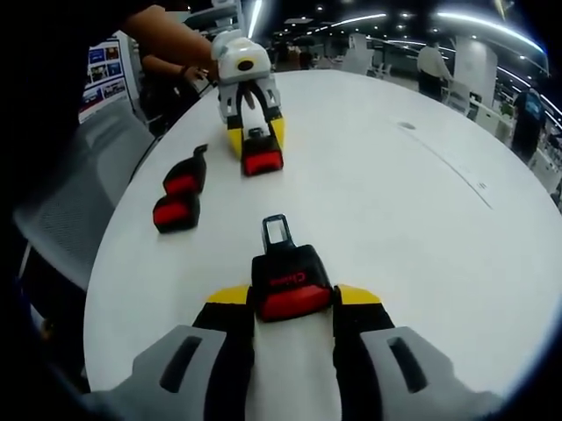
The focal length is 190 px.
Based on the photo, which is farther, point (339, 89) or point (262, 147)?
point (339, 89)

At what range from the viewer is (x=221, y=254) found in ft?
0.533

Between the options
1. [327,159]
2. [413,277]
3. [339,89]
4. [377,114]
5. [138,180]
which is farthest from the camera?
[339,89]

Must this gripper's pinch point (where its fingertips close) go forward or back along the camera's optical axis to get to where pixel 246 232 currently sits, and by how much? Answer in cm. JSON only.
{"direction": "forward", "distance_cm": 5.3}

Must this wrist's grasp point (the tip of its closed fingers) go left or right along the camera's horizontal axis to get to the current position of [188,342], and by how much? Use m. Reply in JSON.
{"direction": "left", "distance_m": 0.042}

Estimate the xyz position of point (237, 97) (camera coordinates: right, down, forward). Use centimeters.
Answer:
(-7.7, -17.3, 24.8)

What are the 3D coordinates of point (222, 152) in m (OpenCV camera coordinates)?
(-0.117, -0.102, 0.315)

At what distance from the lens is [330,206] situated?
7.56 inches

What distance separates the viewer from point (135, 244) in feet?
0.586

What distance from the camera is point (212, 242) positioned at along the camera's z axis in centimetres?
17.4

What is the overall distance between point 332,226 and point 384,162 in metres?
0.149

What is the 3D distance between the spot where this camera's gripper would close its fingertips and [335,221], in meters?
0.083

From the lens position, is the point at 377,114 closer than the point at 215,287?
No

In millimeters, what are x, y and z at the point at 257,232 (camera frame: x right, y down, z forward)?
(-28, 24, 178)

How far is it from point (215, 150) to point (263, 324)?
31.0 centimetres

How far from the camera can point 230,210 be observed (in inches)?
8.03

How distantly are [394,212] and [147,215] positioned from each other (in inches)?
12.67

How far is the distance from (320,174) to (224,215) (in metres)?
0.128

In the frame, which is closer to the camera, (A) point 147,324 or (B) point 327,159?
(A) point 147,324

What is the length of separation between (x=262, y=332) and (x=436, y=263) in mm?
163

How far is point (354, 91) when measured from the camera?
1.949 feet

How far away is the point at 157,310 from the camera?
12.1 centimetres

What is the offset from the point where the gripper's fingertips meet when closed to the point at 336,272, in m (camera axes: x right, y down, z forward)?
(0.036, -0.010, 0.014)

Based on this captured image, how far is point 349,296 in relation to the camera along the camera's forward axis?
9.0cm

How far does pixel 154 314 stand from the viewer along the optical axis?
117 mm

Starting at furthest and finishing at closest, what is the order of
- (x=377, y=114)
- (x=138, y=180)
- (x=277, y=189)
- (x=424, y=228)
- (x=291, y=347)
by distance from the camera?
1. (x=377, y=114)
2. (x=138, y=180)
3. (x=277, y=189)
4. (x=424, y=228)
5. (x=291, y=347)

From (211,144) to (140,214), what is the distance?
206 mm
